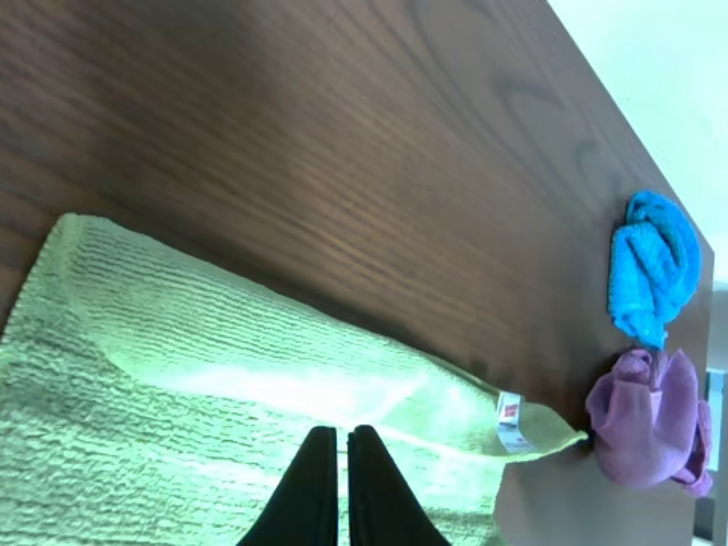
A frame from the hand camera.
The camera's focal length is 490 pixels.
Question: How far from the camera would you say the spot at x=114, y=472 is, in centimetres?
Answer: 17

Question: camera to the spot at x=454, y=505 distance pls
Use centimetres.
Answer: 29

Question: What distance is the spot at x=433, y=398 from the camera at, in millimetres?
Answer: 258

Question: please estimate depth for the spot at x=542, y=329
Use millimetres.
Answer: 405

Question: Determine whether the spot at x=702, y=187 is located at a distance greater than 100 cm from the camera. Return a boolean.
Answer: False

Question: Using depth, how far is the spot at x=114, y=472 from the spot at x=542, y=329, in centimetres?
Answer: 33

